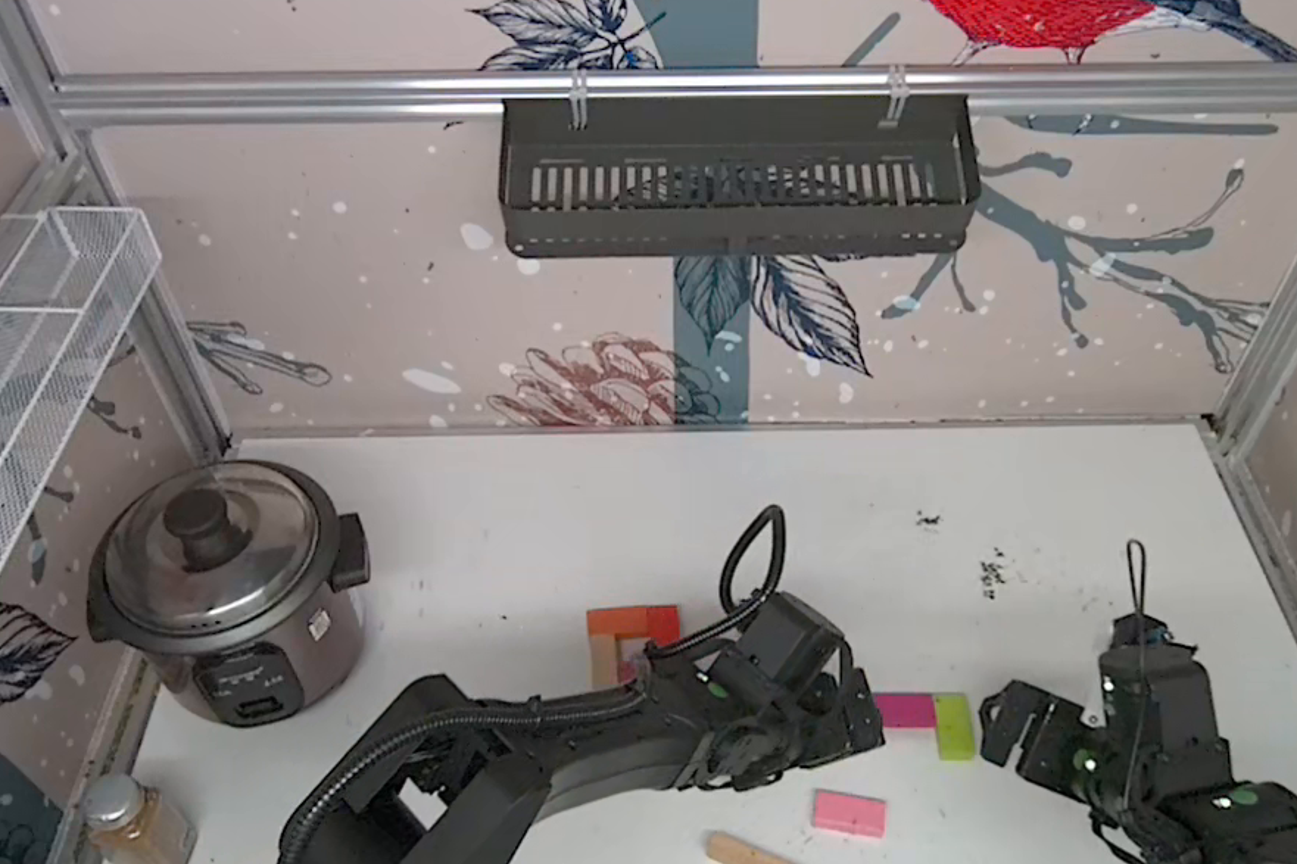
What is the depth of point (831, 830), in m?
0.930
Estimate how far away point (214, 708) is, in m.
0.937
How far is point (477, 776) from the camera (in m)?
0.553
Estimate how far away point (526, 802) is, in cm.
50.6
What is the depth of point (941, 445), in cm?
126.8
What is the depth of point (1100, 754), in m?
0.753
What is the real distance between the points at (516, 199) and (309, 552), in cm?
35.7
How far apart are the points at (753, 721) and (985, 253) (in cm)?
63.2
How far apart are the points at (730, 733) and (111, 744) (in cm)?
68.6
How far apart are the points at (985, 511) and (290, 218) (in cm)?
78.6
